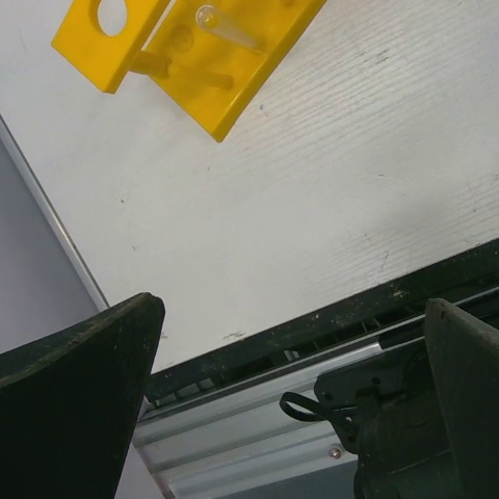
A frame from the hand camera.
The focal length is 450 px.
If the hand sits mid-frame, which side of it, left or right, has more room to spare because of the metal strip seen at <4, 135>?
right
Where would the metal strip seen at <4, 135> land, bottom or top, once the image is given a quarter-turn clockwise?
top
